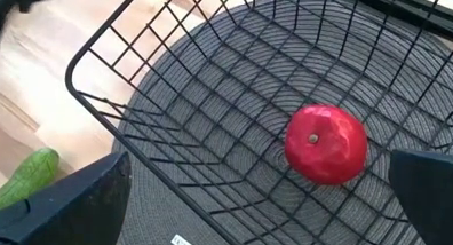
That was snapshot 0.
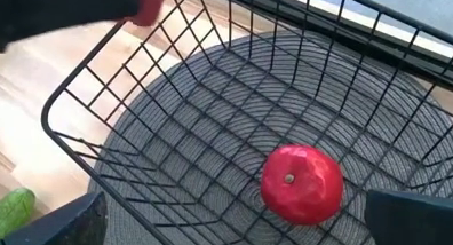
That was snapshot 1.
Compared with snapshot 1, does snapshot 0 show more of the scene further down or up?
Down.
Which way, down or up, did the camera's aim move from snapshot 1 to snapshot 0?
Down.
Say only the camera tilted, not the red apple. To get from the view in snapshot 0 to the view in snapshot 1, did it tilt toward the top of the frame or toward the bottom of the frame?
Toward the top of the frame.
